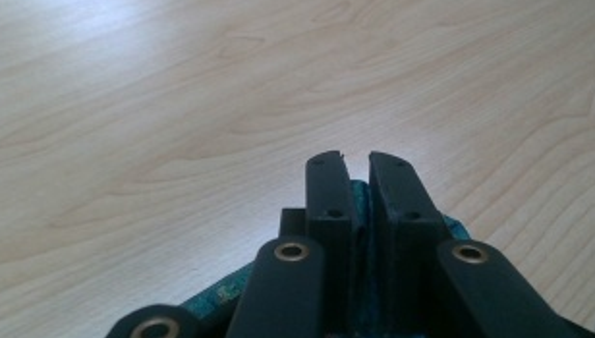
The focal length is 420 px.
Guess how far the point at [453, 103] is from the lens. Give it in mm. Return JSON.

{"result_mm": 246}

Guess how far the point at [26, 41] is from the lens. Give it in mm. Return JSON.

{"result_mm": 242}

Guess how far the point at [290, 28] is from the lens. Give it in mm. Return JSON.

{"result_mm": 269}

